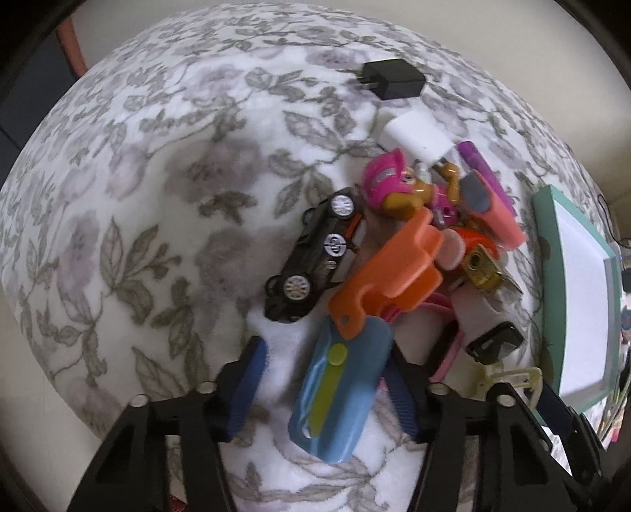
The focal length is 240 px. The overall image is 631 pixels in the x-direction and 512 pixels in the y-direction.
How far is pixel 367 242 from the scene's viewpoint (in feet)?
0.457

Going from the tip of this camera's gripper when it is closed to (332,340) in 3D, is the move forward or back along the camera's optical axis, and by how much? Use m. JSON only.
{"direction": "back", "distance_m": 0.022}

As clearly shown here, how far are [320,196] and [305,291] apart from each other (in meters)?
0.071

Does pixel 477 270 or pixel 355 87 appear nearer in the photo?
pixel 477 270

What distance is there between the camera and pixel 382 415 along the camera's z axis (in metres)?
0.118

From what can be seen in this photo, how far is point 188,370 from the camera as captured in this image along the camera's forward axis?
0.112m

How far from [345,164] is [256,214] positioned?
0.222 feet

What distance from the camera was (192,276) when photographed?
4.85 inches

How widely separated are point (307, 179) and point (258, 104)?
8.9 centimetres

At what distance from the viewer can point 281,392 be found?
116 millimetres

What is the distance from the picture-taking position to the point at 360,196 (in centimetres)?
14.5

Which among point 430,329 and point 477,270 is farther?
point 430,329

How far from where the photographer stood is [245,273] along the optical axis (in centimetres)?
12.7

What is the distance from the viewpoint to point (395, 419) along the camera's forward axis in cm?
11.8

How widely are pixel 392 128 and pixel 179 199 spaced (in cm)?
14.8

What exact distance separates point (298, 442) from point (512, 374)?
0.158 metres

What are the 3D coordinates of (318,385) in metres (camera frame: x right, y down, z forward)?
(0.000, 0.049, 0.102)

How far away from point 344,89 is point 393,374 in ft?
0.736

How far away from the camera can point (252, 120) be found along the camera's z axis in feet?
0.493

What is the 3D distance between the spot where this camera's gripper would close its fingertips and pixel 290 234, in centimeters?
6.1

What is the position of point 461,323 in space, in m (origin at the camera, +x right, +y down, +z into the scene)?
(0.075, 0.025, 0.112)

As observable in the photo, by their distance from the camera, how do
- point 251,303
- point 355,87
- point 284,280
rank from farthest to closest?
point 355,87 > point 251,303 > point 284,280

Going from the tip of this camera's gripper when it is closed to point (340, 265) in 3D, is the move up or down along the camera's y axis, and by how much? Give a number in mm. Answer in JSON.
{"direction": "up", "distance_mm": 40}

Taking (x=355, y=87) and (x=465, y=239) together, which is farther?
(x=355, y=87)

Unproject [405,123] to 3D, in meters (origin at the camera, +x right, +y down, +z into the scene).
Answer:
(0.059, -0.106, 0.135)

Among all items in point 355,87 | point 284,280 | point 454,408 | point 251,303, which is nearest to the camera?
point 454,408

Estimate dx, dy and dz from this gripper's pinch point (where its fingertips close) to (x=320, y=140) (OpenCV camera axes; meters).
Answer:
(0.001, -0.132, 0.022)
